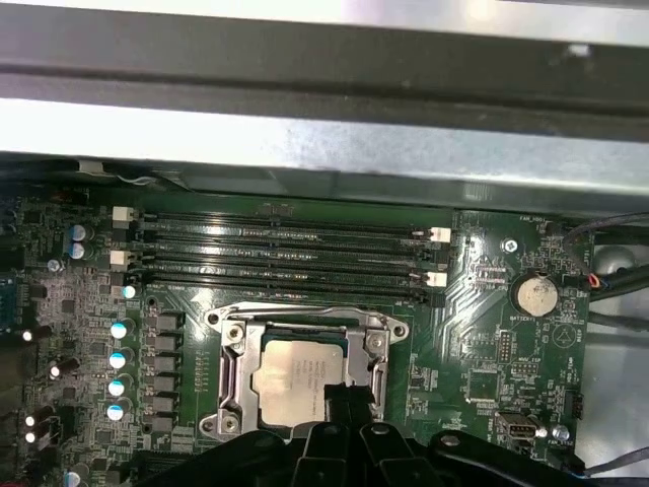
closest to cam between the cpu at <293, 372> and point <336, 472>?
point <336, 472>
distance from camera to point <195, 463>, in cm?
9.6 centimetres
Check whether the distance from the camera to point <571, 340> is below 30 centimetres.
yes
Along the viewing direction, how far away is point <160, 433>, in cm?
21.0 centimetres
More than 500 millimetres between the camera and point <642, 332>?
no
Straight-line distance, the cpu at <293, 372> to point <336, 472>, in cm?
11.4 centimetres
